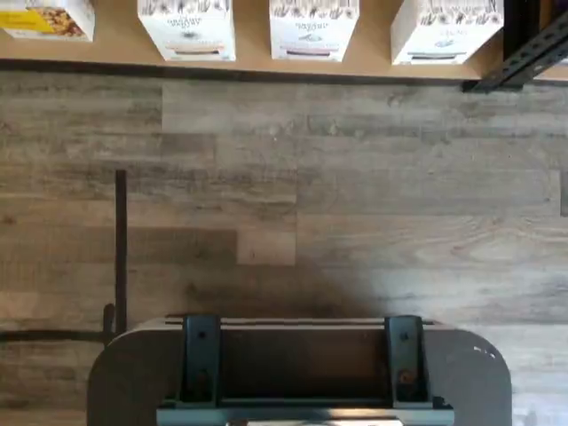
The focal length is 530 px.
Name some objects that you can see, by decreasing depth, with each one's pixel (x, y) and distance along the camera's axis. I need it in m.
- white box: [181, 30]; 0.774 m
- white box: [300, 29]; 0.770 m
- white box: [426, 32]; 0.763 m

